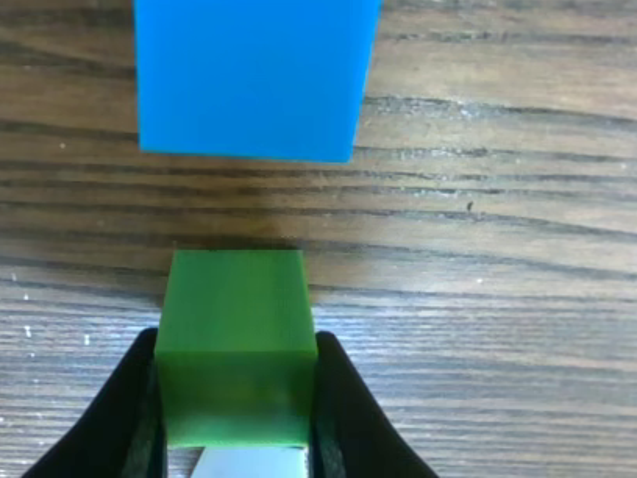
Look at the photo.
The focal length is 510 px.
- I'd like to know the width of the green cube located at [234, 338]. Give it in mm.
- 25 mm
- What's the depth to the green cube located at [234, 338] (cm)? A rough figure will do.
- 8 cm
